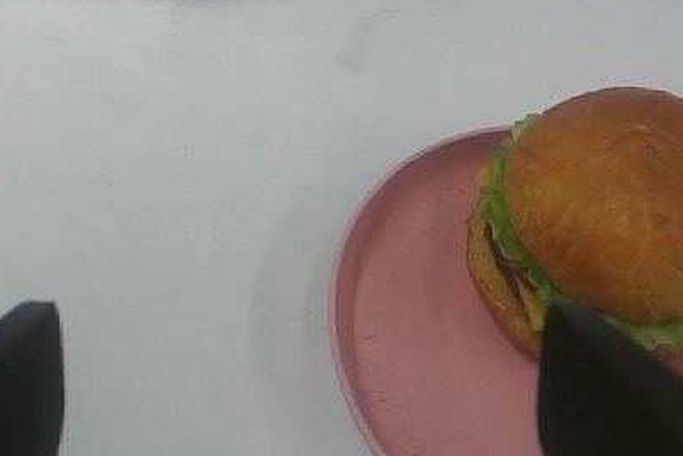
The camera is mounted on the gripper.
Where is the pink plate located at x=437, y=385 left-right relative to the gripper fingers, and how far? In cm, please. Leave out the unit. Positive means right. 6.1
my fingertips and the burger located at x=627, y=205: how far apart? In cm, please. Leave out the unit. 22.2
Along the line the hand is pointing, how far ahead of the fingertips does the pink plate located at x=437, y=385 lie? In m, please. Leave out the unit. 0.199
